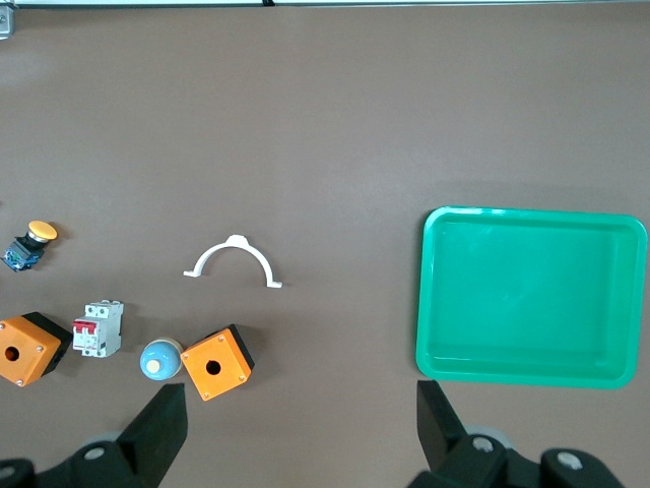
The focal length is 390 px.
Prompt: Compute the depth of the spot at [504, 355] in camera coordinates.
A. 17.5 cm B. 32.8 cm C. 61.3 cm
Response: C

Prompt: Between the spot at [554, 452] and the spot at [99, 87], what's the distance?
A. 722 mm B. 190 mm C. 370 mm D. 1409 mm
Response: A

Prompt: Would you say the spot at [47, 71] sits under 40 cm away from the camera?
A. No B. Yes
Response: A

